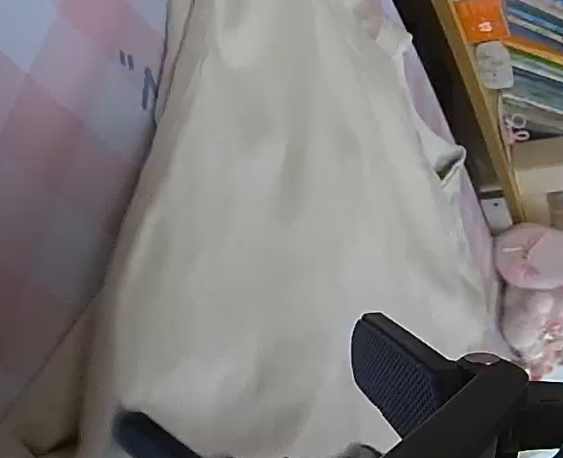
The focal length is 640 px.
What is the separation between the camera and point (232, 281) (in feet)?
0.766

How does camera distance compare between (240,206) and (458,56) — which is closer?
(240,206)

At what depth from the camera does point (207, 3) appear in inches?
9.19

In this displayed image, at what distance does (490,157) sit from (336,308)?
42.9cm

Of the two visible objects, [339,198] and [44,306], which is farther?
[339,198]

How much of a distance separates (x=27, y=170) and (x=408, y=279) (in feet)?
1.032

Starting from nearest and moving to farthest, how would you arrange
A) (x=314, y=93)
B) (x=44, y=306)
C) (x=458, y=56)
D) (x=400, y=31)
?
(x=44, y=306), (x=314, y=93), (x=400, y=31), (x=458, y=56)

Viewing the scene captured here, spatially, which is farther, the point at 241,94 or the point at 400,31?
the point at 400,31

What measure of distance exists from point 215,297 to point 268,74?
0.104 metres

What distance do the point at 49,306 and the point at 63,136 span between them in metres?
0.045

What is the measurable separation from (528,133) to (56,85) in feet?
2.148

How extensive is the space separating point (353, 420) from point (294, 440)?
0.065 m

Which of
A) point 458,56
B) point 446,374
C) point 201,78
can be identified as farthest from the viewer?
point 458,56

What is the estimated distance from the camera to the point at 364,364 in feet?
0.454

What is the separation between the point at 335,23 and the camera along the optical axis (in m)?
0.351

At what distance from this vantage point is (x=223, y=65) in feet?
0.793

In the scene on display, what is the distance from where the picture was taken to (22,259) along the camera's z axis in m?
0.149

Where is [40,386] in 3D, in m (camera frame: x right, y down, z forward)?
(-0.059, 0.040, 0.150)

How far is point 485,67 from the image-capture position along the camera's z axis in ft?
1.899

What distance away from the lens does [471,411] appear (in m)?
0.088

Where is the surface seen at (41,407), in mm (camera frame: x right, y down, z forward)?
(-58, 46, 149)

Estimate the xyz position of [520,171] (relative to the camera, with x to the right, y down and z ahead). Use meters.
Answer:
(0.277, -0.060, 0.710)

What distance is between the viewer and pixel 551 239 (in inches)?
29.25
